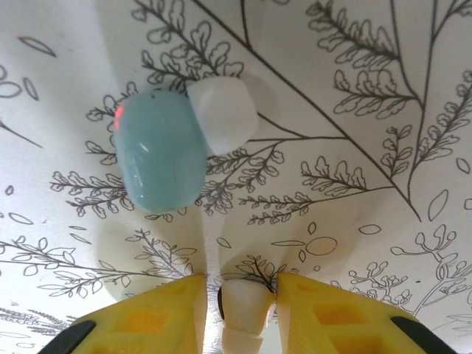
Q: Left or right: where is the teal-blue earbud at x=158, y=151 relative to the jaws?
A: left
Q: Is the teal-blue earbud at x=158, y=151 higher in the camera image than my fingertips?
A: yes
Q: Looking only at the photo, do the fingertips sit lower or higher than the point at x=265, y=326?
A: higher
